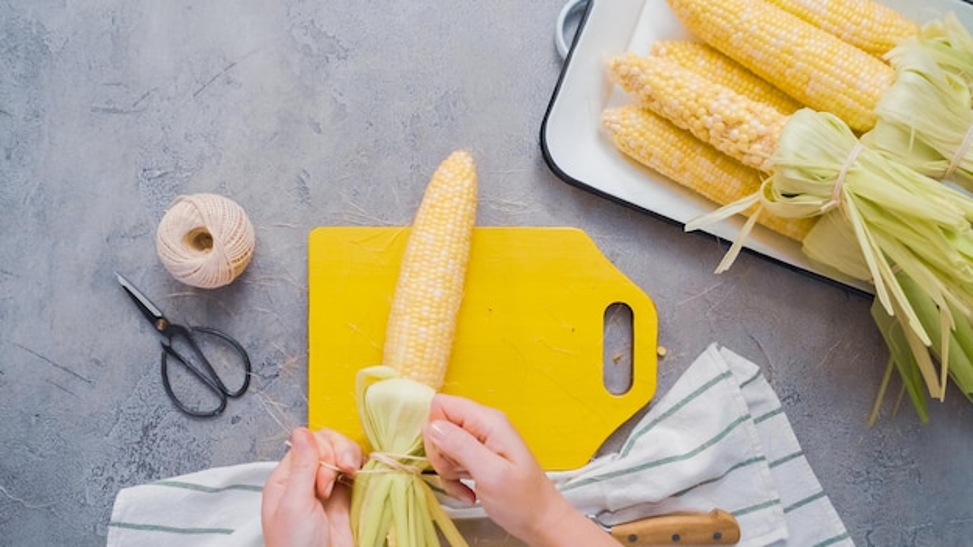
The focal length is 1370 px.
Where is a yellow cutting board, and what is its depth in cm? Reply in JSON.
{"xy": [495, 333], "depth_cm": 108.4}
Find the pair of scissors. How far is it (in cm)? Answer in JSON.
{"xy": [190, 355], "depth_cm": 108.8}
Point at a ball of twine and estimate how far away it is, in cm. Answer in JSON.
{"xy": [205, 240], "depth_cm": 108.2}
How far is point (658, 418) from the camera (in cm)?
109.1
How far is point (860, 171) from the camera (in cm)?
99.6
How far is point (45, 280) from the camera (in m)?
1.09
